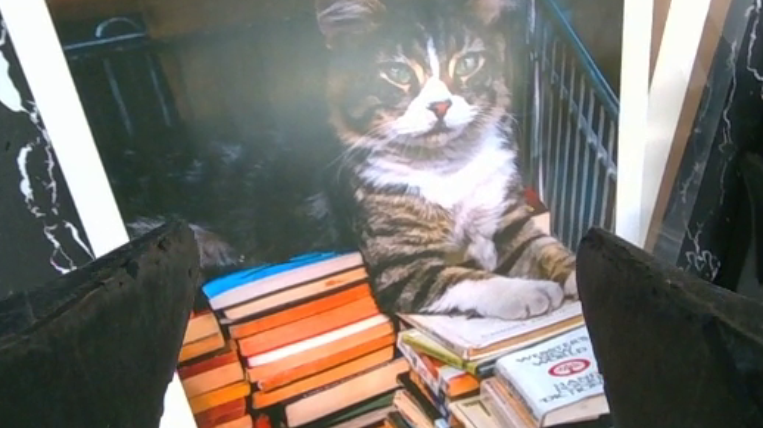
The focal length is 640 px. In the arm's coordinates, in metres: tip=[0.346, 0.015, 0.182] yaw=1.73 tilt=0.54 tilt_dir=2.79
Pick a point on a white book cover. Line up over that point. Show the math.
White book cover: pixel (547, 372)
Where the gripper would land: (287, 58)
Gap right in the image: about 0.158 m
Gap up in the image: about -0.224 m
Image right, in the arm's axes = (cos(yaw), sin(yaw)) = (cos(1.73), sin(1.73)) = (-0.159, 0.987)
Image up, in the arm's axes = (-sin(yaw), cos(yaw)) = (-0.987, -0.159)
Move = gap right * image right + gap up * image up = 0.158 * (-0.159, 0.987) + (-0.224) * (-0.987, -0.159) = (0.196, 0.192) m
Target = tip + move = (0.346, 0.015) + (0.196, 0.192) = (0.542, 0.207) m
Distance to move = sqrt(0.196^2 + 0.192^2) = 0.274 m
Lined up already (within 0.02 m)? 0.274 >= 0.02, so no
